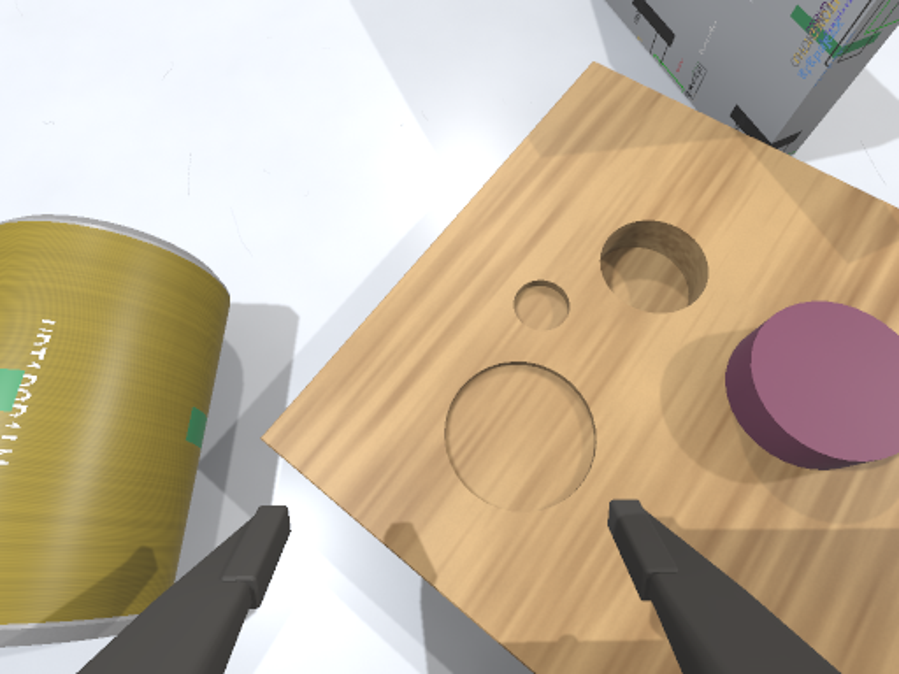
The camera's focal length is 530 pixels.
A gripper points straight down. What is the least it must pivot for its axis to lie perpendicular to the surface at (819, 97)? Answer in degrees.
90°

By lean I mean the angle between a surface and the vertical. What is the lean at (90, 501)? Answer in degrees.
38°

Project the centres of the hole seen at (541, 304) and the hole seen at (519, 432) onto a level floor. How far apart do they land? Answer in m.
0.046 metres

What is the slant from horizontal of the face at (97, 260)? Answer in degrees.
31°

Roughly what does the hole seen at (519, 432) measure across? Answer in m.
0.048 metres

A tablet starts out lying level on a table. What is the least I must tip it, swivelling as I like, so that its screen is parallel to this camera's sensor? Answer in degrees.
22°

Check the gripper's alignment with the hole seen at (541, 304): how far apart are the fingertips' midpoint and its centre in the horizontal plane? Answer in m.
0.079 metres

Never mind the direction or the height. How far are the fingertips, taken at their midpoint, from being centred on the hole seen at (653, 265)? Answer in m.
0.113 metres

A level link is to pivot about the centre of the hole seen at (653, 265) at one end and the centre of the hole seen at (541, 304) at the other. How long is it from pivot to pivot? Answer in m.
0.043 metres

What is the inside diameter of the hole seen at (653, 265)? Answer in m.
0.038 metres

